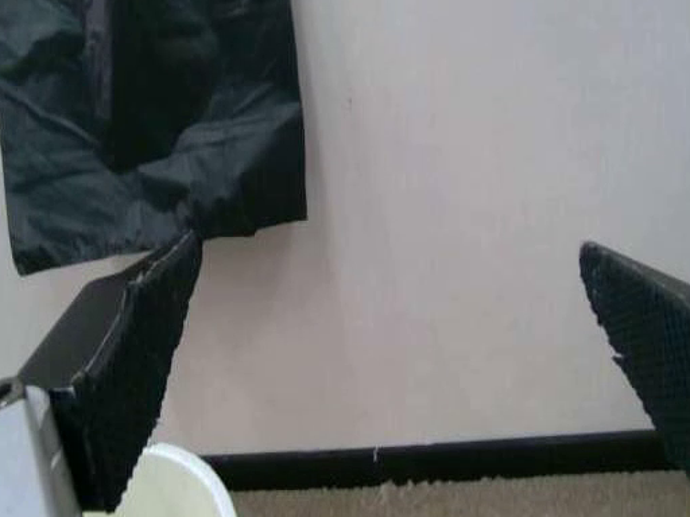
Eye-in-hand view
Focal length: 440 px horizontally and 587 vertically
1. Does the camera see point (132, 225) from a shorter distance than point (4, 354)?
Yep
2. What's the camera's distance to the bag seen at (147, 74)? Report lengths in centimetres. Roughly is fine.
44 centimeters
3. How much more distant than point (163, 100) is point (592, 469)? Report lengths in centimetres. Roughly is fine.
22 centimeters
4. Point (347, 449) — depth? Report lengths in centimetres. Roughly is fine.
68 centimeters
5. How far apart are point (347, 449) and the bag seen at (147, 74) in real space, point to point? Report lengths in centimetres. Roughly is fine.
48 centimeters
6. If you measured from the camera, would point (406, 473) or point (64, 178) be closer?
Point (64, 178)
